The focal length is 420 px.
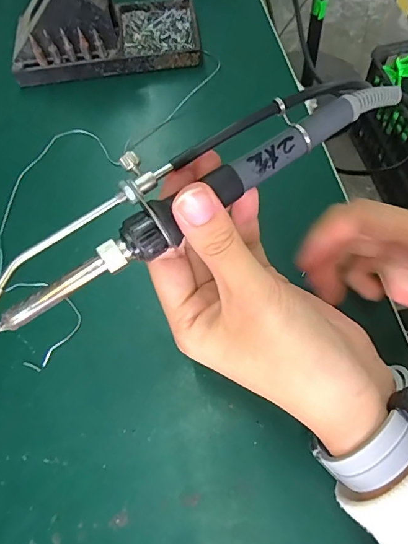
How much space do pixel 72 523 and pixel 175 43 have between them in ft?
1.193

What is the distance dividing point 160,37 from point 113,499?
361mm

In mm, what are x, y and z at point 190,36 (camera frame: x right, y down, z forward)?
(-12, -210, 364)

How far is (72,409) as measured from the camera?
9.84 inches

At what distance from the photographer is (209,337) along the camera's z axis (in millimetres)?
181

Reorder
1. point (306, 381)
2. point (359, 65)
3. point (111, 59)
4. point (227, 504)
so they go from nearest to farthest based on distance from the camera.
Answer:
point (306, 381)
point (227, 504)
point (111, 59)
point (359, 65)

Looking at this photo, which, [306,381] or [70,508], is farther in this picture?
[70,508]

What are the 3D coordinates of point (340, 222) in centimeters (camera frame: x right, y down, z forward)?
(7.0, -2.6, 21.1)

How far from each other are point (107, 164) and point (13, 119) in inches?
4.08

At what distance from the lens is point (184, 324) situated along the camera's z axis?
0.184 meters

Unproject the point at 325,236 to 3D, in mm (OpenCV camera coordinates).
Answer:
(63, -18, 213)

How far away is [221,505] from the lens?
227 mm

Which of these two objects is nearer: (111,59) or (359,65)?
(111,59)

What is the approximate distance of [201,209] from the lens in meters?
0.157

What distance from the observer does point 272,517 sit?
223 mm

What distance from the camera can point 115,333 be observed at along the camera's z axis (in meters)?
0.263

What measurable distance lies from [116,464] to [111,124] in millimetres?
250

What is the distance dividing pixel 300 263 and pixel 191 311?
2.72 inches

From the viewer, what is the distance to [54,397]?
0.253 meters

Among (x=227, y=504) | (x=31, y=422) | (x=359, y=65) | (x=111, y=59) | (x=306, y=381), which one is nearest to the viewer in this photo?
(x=306, y=381)

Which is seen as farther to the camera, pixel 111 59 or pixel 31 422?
pixel 111 59

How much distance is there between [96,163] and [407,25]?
156.0 cm

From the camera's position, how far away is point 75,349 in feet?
0.858
